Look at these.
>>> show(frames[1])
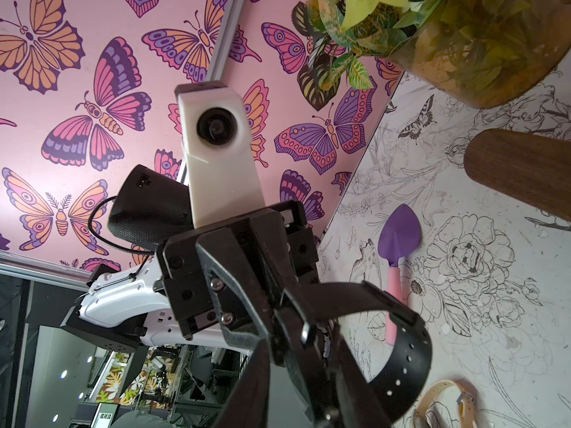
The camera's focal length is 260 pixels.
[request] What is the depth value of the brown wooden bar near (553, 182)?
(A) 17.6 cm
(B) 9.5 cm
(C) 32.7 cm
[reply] A
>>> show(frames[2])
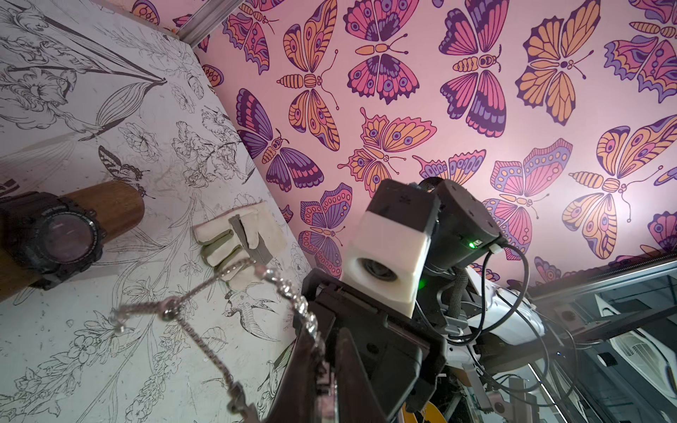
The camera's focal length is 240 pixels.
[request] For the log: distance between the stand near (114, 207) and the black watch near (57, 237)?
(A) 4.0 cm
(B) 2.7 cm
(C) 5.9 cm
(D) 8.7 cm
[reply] C
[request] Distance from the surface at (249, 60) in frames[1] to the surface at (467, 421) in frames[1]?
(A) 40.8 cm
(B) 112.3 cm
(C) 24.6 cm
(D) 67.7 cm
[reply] D
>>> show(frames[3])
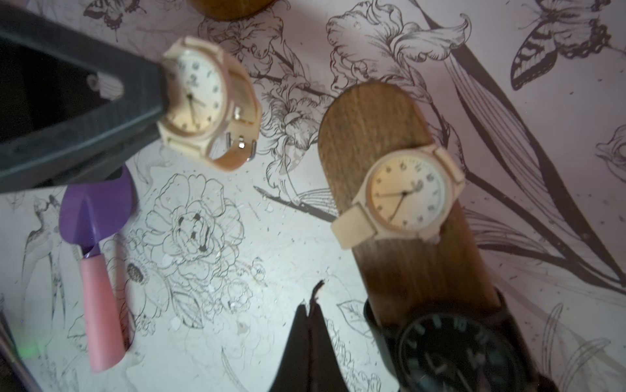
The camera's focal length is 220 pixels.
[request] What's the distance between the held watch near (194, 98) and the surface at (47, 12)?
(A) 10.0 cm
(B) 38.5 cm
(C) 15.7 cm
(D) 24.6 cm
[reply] B
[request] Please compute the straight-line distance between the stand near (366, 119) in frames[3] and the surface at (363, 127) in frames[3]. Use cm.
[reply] 0.4 cm
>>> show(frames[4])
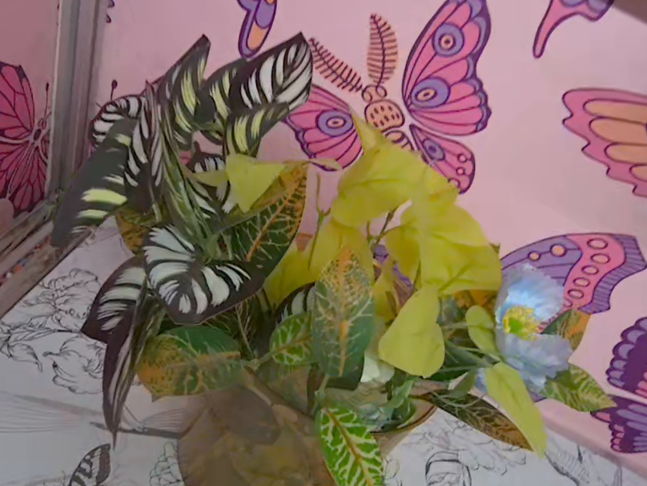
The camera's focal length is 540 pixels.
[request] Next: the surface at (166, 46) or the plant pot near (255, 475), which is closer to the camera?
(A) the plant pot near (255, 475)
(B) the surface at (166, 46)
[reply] A
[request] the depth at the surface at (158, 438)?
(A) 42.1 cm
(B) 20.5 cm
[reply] A
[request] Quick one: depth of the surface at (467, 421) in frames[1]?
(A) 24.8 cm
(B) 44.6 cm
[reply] A
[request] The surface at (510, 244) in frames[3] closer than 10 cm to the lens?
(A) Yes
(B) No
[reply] B
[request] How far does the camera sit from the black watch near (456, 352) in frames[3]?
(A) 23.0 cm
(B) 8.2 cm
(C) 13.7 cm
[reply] B
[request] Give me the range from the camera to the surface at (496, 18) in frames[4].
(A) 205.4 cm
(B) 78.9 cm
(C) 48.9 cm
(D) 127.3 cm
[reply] C
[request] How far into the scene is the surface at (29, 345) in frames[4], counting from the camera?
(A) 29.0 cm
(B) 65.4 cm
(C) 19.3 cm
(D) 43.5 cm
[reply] D
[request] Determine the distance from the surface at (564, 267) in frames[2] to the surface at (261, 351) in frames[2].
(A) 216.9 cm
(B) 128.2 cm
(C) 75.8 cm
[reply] C
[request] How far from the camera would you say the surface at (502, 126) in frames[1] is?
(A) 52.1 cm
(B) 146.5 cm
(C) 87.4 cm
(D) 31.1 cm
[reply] D
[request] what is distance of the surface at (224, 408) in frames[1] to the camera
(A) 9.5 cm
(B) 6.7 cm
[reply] B
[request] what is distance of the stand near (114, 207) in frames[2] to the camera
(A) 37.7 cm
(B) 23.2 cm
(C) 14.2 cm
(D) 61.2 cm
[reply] B
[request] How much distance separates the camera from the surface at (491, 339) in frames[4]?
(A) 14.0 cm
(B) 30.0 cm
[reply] B
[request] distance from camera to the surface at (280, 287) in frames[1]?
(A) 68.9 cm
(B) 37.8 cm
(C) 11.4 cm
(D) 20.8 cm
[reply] C
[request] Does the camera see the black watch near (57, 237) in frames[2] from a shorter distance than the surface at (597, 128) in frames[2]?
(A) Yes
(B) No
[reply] A
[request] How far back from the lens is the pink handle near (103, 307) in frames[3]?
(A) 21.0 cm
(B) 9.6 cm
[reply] A
